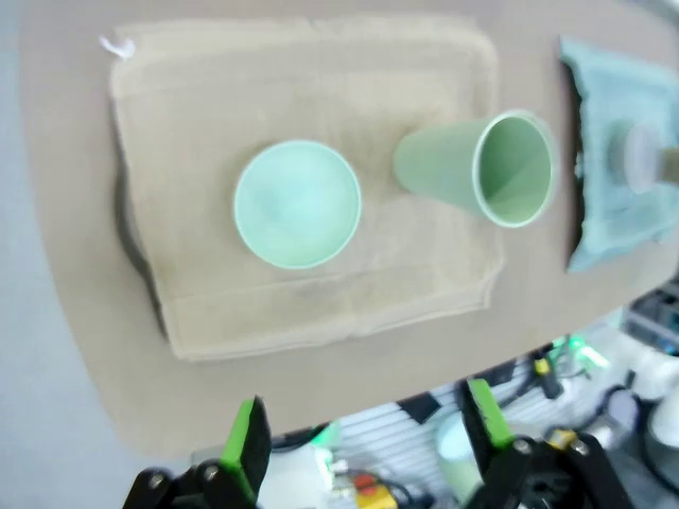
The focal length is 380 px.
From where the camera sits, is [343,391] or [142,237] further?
[343,391]

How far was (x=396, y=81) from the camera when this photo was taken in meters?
0.397

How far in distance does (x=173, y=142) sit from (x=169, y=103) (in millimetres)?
38

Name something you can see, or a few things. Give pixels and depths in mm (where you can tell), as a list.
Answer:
- beige mat (309,287): 426 mm
- pale green bowl (298,205): 371 mm
- tall pale green cup (477,171)

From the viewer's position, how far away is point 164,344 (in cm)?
38.2

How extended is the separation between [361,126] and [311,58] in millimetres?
90

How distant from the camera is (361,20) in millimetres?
364

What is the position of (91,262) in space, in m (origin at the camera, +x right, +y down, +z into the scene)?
(-0.239, 0.000, 0.329)

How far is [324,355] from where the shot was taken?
0.472m

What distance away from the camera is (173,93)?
0.316 meters

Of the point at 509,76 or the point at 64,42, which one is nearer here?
the point at 64,42

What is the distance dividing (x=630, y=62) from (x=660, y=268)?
1.616ft

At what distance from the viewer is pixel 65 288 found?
0.322 m

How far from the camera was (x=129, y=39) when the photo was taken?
28.7cm

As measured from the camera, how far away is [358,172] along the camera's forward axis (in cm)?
40.4

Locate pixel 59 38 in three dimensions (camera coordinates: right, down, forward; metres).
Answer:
(-0.263, -0.215, 0.256)

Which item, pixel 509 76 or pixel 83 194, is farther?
pixel 509 76

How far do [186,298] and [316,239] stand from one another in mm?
147
